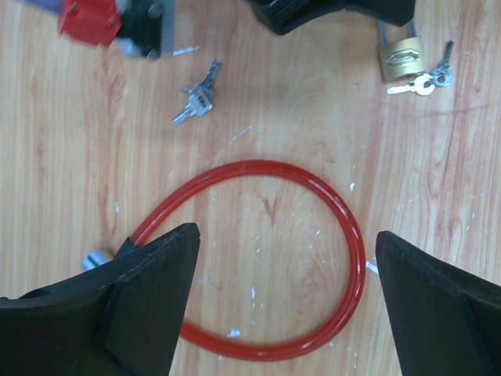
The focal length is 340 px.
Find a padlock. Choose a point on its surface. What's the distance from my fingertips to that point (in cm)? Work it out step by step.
Where the fingertips would meet: at (286, 233), depth ≈ 14.9 cm
Padlock: at (400, 54), depth ≈ 25.9 cm
Ahead = object depth - fingertip depth = 25.9 - 14.9 = 11.0 cm
Right of the fingertips ≈ 8.7 cm
Down from the fingertips ≈ -12.4 cm
Straight-line distance = √(ahead² + right² + down²) = √(11.0² + 8.7² + (-12.4)²) = 18.7 cm
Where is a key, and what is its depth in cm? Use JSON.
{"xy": [421, 86], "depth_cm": 25.8}
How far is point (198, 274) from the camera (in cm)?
30.5
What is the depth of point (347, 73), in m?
0.269
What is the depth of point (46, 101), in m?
0.327
